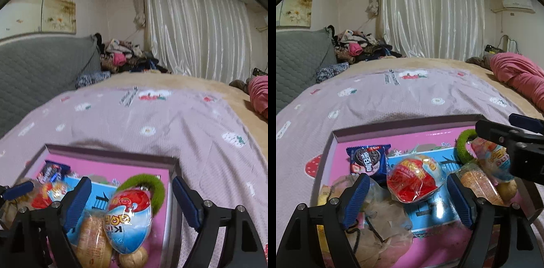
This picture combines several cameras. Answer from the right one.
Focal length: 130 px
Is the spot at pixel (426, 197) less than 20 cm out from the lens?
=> yep
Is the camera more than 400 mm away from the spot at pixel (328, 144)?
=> nope
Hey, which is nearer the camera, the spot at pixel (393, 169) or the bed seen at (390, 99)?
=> the spot at pixel (393, 169)
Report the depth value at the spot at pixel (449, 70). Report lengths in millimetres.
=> 641 mm
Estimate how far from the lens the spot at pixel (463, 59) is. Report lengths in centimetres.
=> 223.5 cm
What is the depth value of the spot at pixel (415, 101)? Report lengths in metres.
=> 0.320 m
